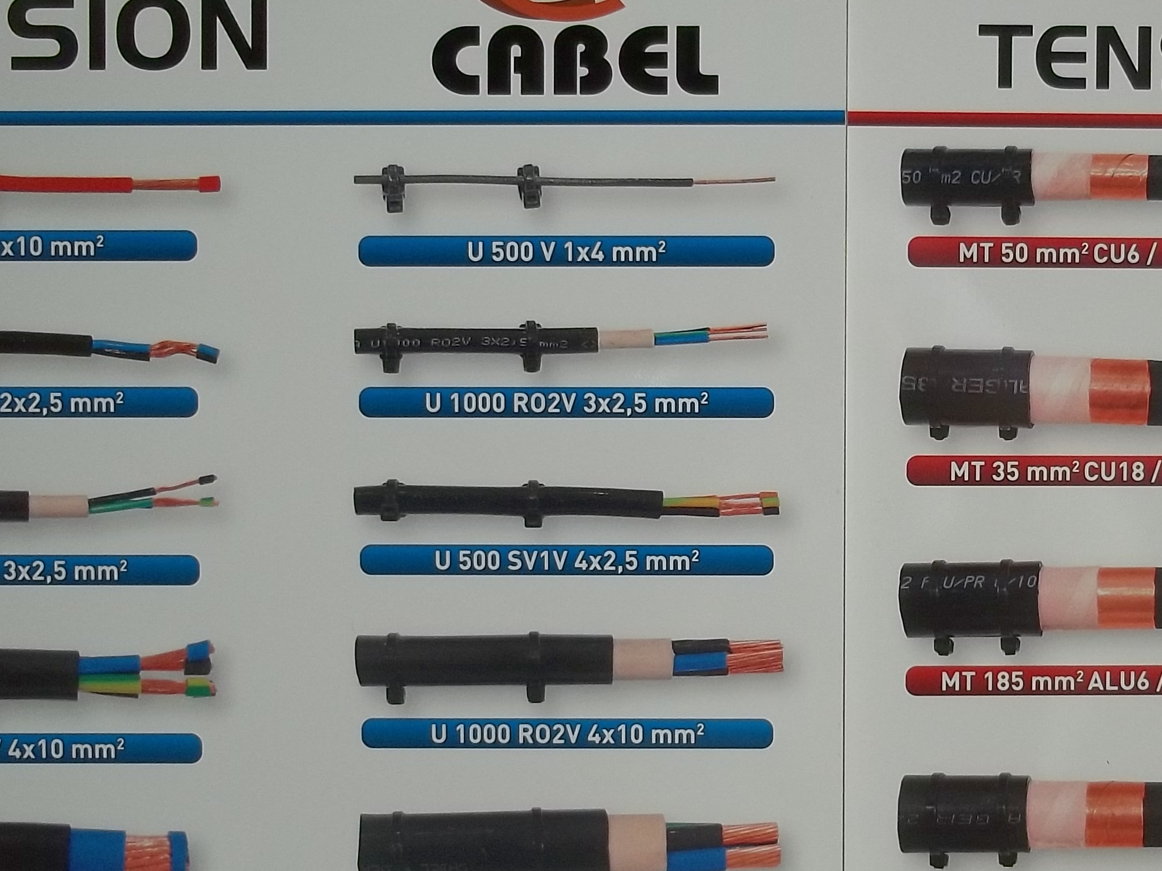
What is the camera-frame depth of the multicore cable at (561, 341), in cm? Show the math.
Opposite edges: (354, 336), (766, 336)
Real size across the view ≈ 17.7 cm
Size in the image = 766 - 354 = 412 px
Focal length ≈ 2360 px
Distance = focal length * real size / size in the image = 2360 * 17.7 / 412 = 101.4 cm
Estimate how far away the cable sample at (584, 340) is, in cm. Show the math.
Opposite edges: (353, 335), (766, 335)
Real size across the view ≈ 17.8 cm
Size in the image = 766 - 353 = 413 px
Distance = focal length * real size / size in the image = 2360 * 17.8 / 413 = 101.7 cm
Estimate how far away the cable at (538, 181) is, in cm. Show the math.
Opposite edges: (352, 179), (777, 179)
Real size across the view ≈ 18.2 cm
Size in the image = 777 - 352 = 425 px
Distance = focal length * real size / size in the image = 2360 * 18.2 / 425 = 101.1 cm
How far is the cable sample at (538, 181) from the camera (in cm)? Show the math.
Opposite edges: (352, 179), (776, 179)
Real size across the view ≈ 18.2 cm
Size in the image = 776 - 352 = 424 px
Distance = focal length * real size / size in the image = 2360 * 18.2 / 424 = 101.3 cm
